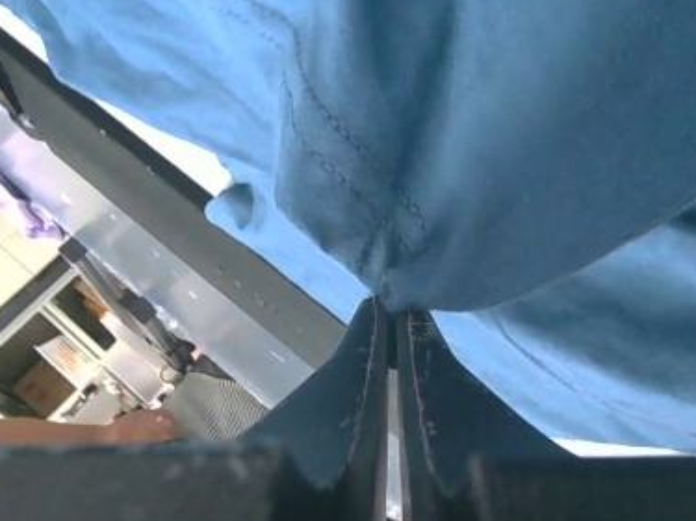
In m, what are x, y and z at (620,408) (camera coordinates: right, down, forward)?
(0.070, 0.038, 0.179)

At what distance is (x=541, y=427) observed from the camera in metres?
0.282

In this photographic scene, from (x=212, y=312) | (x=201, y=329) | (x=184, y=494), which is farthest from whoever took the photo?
(x=201, y=329)

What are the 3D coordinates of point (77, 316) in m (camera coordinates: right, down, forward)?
(-1.020, 0.207, 2.806)

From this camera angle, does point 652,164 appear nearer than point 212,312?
Yes

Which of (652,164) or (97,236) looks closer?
(652,164)

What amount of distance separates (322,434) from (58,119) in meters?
0.434

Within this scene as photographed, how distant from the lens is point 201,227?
0.418 meters

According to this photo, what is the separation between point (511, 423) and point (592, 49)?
0.064 m

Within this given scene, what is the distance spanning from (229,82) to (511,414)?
0.181m

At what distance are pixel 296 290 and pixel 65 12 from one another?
0.570 feet

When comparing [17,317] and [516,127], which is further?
[17,317]

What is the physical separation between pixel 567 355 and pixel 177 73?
168 mm

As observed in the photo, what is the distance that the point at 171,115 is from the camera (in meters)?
0.276

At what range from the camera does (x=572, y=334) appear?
0.178m

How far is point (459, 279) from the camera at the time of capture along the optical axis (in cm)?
14.5

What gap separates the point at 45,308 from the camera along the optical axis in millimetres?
2784

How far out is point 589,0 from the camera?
10.7cm

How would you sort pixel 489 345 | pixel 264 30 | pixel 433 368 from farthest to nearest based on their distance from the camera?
1. pixel 489 345
2. pixel 264 30
3. pixel 433 368

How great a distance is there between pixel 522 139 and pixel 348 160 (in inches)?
1.44

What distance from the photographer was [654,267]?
153 mm

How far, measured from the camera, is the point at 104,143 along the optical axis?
1.407 ft

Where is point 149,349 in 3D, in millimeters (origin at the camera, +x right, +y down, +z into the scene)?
(-289, 129, 1083)
